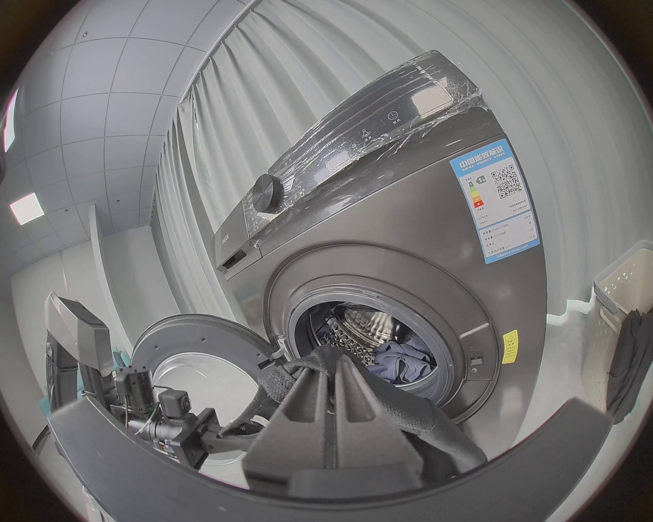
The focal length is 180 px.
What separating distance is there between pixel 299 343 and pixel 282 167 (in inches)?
13.53

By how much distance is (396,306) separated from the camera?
214mm

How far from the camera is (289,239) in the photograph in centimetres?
26.2

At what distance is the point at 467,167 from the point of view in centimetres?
12.6

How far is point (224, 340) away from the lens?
12.82 inches

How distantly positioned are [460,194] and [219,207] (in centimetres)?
151.9

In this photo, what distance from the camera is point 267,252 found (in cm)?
29.8

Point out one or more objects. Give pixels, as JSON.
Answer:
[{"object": "dark cloth", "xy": [630, 360]}]

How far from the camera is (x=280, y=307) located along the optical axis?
1.140 ft

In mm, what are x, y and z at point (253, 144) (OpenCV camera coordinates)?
(-448, -717, 928)

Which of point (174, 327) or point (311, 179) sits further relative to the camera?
point (174, 327)

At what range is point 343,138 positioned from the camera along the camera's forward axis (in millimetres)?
175

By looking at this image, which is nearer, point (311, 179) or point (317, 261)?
point (311, 179)

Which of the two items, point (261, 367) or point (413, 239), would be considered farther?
point (261, 367)

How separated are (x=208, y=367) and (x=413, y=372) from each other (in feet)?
1.522

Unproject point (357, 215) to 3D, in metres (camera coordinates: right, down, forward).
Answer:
(0.036, -0.052, 0.199)

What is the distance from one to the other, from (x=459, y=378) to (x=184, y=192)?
2219mm

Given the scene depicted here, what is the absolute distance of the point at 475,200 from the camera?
132 mm
